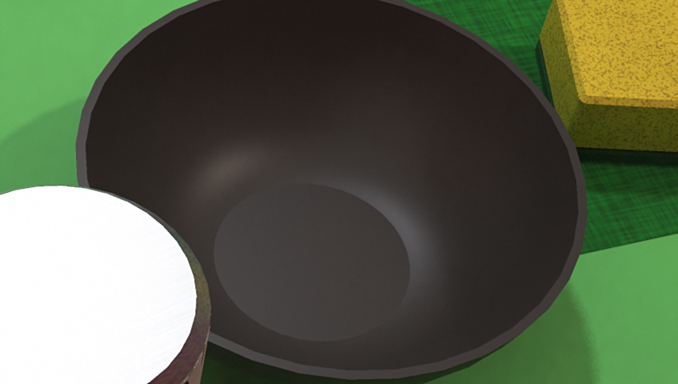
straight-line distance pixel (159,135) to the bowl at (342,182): 2.6 inches
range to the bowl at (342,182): 23.1 inches
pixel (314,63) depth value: 23.1 inches
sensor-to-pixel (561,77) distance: 24.2 inches
